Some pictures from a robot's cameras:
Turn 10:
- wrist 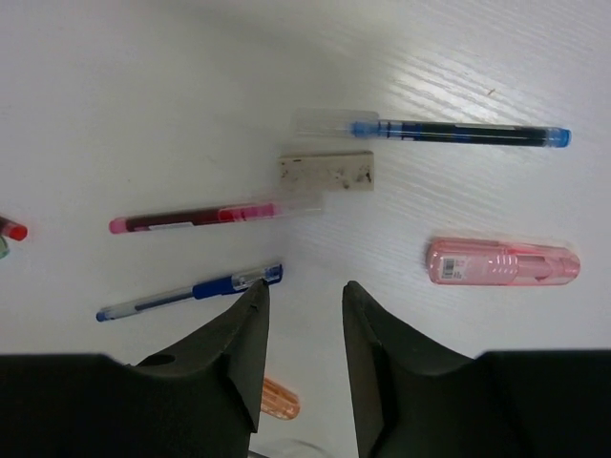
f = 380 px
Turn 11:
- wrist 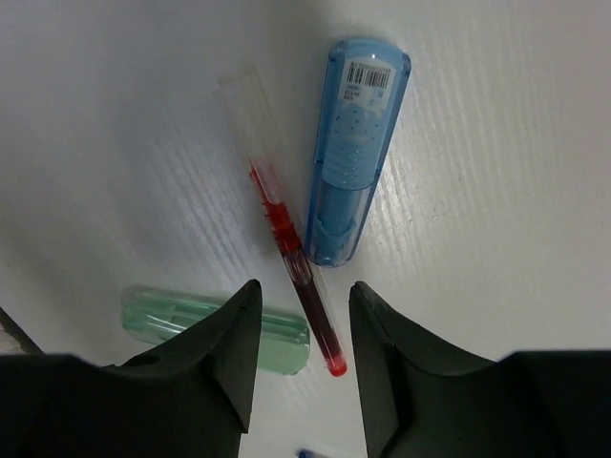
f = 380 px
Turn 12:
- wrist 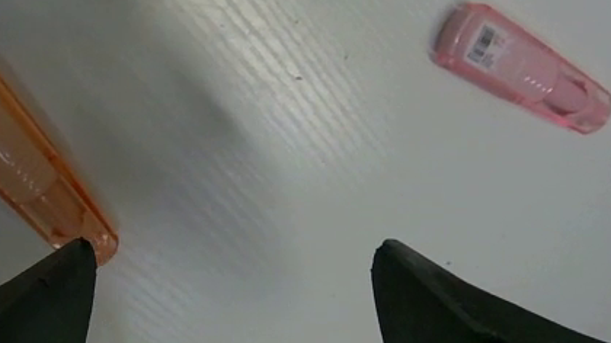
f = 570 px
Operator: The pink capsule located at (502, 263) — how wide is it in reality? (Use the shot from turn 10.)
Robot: 1.1in
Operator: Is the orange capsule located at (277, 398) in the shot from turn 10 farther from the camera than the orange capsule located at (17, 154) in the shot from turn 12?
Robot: Yes
